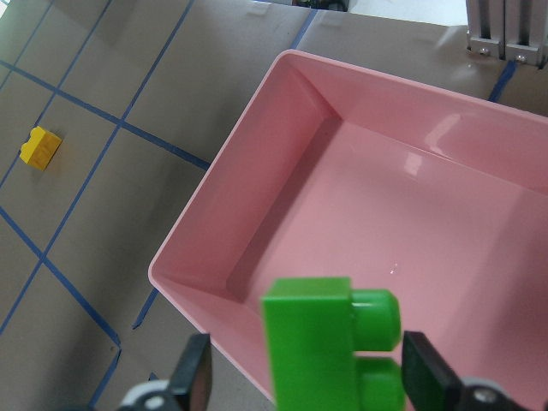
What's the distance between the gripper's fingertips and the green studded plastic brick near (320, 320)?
About 1.9 centimeters from the green studded plastic brick near (320, 320).

